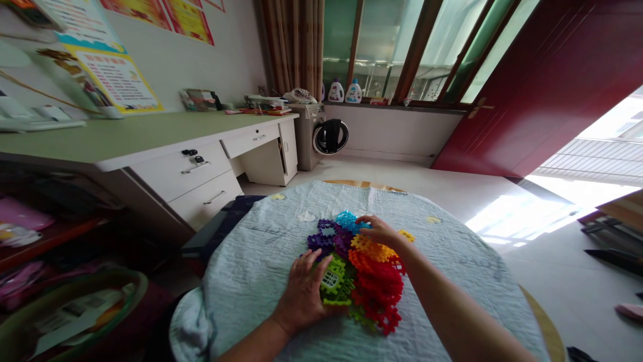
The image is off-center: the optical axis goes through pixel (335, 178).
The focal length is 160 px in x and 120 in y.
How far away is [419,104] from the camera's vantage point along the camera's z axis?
6.051 feet

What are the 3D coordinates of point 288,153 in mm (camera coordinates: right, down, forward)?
(-381, -276, 1278)

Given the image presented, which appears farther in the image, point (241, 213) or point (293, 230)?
point (241, 213)

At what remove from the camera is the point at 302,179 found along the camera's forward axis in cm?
167.7

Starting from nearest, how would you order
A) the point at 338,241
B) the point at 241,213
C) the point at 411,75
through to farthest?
the point at 338,241 < the point at 241,213 < the point at 411,75

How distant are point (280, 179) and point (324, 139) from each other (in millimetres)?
779

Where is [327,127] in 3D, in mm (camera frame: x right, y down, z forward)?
(-79, -689, 1597)

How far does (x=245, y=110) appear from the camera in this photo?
1.090 metres

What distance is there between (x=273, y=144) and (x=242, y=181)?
2.381 ft

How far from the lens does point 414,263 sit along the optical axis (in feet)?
0.976

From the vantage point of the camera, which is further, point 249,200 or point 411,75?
point 411,75

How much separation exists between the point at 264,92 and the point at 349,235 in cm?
209.4

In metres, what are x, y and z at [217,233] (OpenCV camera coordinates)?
(-0.369, 0.228, 0.489)

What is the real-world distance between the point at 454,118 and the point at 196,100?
2.513m

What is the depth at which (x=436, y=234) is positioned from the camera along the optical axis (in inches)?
20.79

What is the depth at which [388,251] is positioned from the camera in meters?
0.408

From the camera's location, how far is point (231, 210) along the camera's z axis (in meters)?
0.566

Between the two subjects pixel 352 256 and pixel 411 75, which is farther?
pixel 411 75

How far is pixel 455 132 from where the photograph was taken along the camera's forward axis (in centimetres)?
181.2

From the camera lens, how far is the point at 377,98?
1842 millimetres

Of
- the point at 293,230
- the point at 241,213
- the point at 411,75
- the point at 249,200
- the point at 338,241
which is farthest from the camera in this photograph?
the point at 411,75

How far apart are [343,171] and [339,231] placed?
4.762 ft

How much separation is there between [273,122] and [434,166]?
2.133 meters
